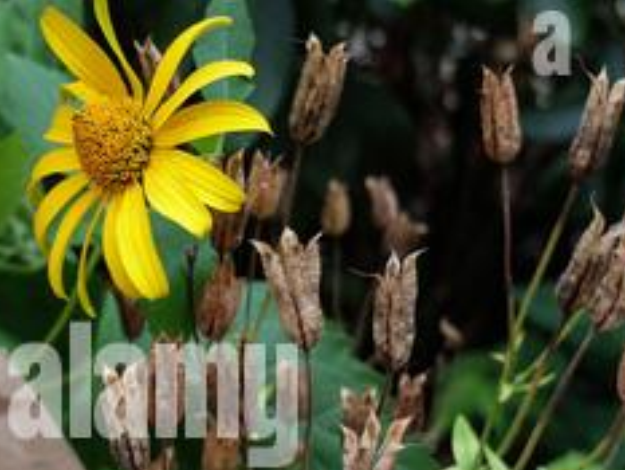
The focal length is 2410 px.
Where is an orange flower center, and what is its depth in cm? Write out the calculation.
Pixel: (114, 143)
Edges: (103, 100), (122, 189)
Apparent size = sqrt((122 - 103)^2 + (189 - 100)^2) = 91 px
True size: about 1.9 cm
Depth = focal length * true size / apparent size = 2410 * 1.9 / 91 = 50.3 cm
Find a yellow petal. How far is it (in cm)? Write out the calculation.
Pixel: (140, 245)
Edges: (127, 189), (154, 296)
Apparent size = sqrt((154 - 127)^2 + (296 - 189)^2) = 110 px
True size: about 2.3 cm
Depth = focal length * true size / apparent size = 2410 * 2.3 / 110 = 50.4 cm
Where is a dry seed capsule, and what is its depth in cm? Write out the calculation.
Pixel: (296, 286)
Edges: (285, 229), (309, 347)
Apparent size = sqrt((309 - 285)^2 + (347 - 229)^2) = 120 px
True size: about 2.5 cm
Depth = focal length * true size / apparent size = 2410 * 2.5 / 120 = 50.2 cm
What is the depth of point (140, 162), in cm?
51.7
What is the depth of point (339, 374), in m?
0.590
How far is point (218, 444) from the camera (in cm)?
53.8
